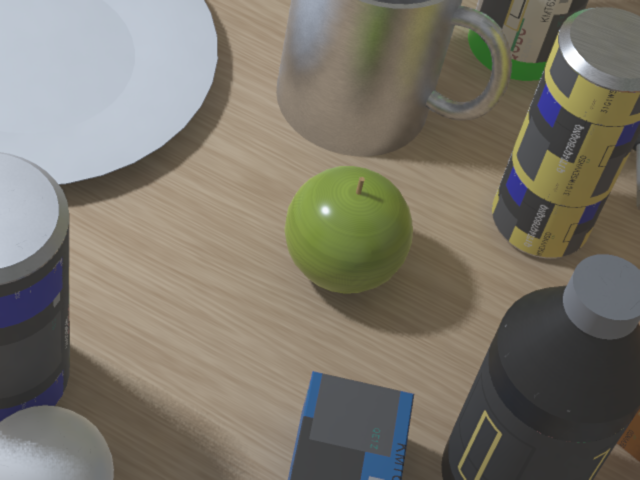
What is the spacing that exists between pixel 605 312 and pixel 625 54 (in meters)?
0.160

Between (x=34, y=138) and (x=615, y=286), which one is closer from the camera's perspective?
(x=615, y=286)

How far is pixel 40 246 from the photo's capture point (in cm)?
52.1

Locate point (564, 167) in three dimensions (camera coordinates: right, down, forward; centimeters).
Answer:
(11.6, -3.4, 65.1)

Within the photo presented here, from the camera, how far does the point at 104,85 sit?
73.4 centimetres

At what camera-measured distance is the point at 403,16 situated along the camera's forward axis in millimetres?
654

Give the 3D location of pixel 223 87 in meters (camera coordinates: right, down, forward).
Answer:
(-0.053, -0.084, 0.751)

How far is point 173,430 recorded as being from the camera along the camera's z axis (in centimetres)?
61.9

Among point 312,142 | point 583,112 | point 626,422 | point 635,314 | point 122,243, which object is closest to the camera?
point 635,314

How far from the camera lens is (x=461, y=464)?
0.598 metres

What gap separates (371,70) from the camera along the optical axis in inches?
26.87

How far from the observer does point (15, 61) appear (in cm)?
73.5

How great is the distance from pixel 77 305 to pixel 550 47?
0.305 metres

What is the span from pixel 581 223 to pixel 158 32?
10.01 inches

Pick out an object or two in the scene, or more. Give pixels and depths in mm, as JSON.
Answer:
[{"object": "bottle", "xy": [554, 381], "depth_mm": 525}]

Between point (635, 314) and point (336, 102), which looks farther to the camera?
point (336, 102)

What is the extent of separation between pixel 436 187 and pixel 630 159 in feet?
0.383

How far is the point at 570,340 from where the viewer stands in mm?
519
